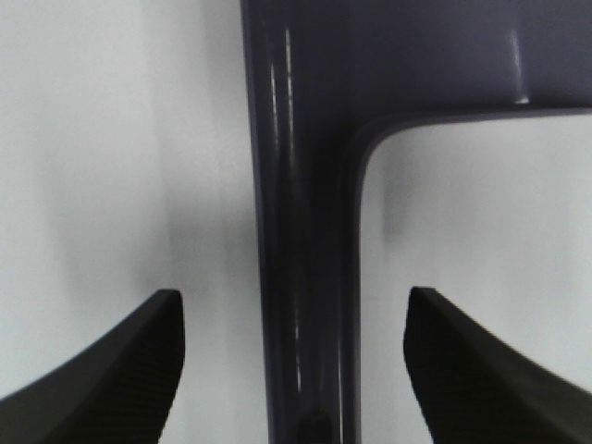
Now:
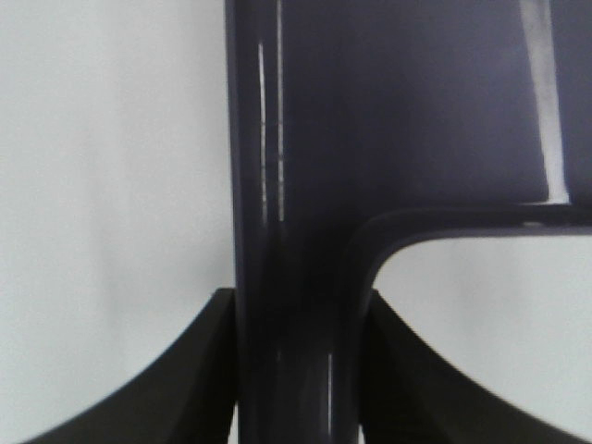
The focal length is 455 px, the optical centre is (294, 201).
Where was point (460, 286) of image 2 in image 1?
[538, 187]
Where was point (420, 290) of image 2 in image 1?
[486, 193]
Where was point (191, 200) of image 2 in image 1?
[188, 73]
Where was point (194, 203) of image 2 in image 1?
[194, 77]
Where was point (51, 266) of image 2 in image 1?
[15, 160]
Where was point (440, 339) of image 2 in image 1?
[508, 253]
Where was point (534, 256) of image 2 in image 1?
out of view
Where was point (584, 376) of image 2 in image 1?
out of view
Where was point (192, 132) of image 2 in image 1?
out of view
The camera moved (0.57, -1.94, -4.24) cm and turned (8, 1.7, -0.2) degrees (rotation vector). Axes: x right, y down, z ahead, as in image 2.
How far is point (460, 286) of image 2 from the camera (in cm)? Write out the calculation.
Same point in image 1: (538, 187)
Lens distortion: small
Corrected for the turn = (538, 187) rotated by (-8, -1.7, 0.2) degrees = (522, 251)
Disparity in x = 522 - 460 = 62 px
Pixels from centre = 522 - 294 = 228 px
Depth = (focal length * move right - pixels from centre * move ahead) / disparity = (455 * 0.57 - 228 * (-4.24)) / 62 = (259.35 - (-966.72)) / 62 = 1226.07 / 62 = 19.8 cm
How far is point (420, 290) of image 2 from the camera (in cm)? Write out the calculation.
Same point in image 1: (486, 193)
Lens distortion: small
Corrected for the turn = (486, 193) rotated by (-8, -1.7, 0.2) degrees = (472, 257)
Disparity in x = 472 - 420 = 52 px
Pixels from centre = 472 - 294 = 178 px
Depth = (focal length * move right - pixels from centre * move ahead) / disparity = (455 * 0.57 - 178 * (-4.24)) / 52 = (259.35 - (-754.72)) / 52 = 1014.07 / 52 = 19.5 cm
